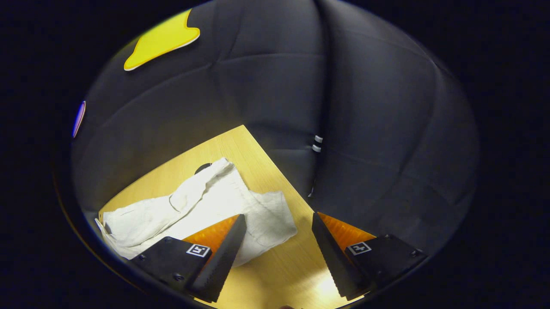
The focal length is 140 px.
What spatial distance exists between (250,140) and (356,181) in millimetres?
344

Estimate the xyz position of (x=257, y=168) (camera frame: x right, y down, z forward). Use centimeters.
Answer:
(-3.3, 2.3, 25.1)

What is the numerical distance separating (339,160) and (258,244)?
14.13 inches

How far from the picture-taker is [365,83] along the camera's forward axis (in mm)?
230

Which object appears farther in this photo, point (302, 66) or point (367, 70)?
point (302, 66)

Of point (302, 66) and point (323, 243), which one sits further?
point (302, 66)

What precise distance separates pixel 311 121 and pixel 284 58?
236mm

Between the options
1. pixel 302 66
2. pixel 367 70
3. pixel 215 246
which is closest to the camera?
pixel 215 246

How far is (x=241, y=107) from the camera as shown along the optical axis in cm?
32.4

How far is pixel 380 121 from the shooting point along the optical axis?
267 mm

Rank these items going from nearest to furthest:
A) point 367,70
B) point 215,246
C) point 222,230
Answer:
point 215,246 < point 222,230 < point 367,70

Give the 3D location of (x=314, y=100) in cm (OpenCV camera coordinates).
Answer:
(11.1, -18.9, 35.4)

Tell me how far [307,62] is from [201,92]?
27.3 centimetres

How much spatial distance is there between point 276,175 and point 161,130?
308mm

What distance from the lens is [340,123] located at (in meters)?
0.352

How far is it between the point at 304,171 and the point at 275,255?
417 mm

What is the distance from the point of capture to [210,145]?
0.339m

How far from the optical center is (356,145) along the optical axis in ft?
1.117

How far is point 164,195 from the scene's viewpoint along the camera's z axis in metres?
0.225

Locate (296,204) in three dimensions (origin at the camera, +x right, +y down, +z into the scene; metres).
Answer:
(0.030, 0.075, 0.186)

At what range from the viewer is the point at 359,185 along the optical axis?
14.44 inches

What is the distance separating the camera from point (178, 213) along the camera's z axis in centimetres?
17.1
